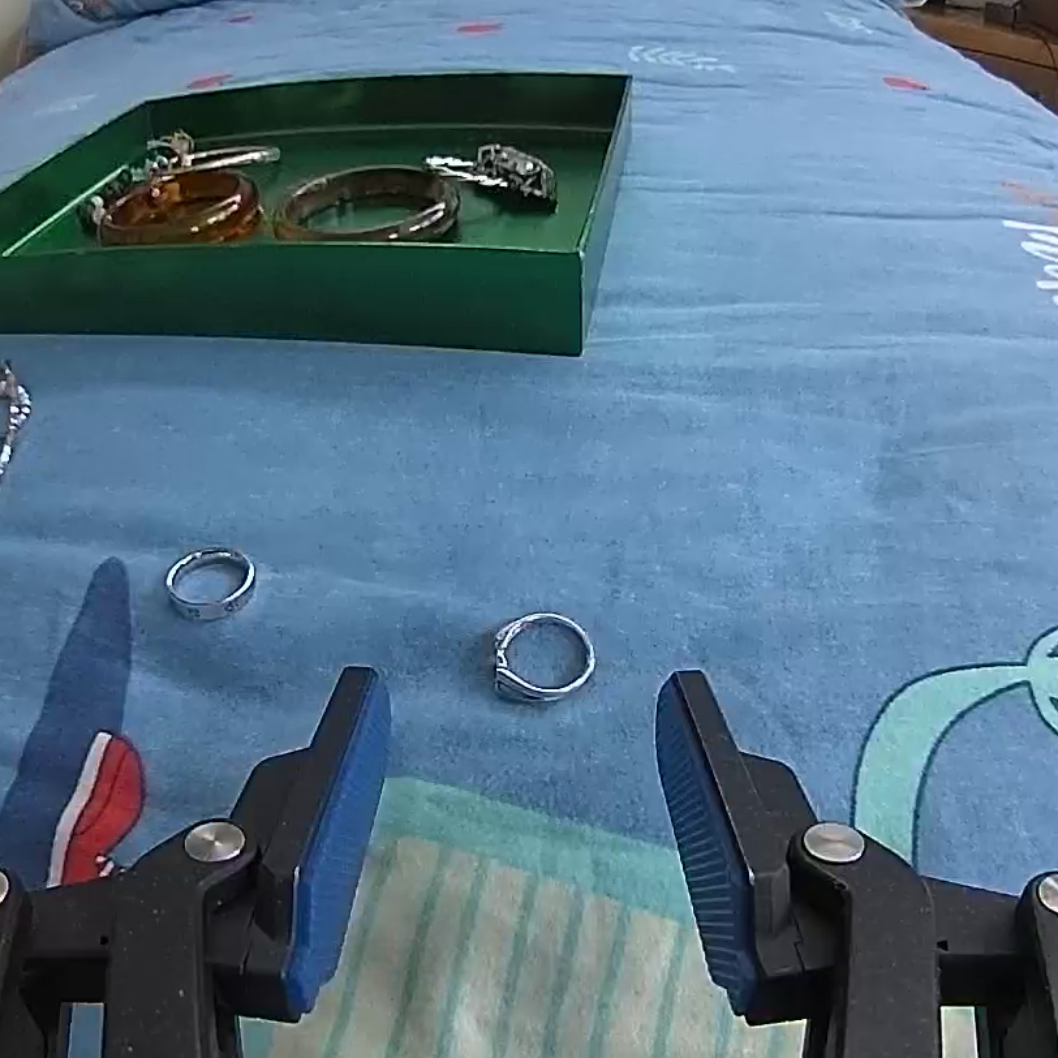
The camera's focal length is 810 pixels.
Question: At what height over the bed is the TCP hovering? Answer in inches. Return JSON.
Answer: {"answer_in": 0.8}

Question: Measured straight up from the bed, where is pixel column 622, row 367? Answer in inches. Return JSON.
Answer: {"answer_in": 0.0}

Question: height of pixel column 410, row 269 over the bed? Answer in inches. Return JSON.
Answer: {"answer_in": 1.0}

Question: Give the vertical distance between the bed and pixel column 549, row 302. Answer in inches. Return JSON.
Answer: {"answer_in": 0.7}

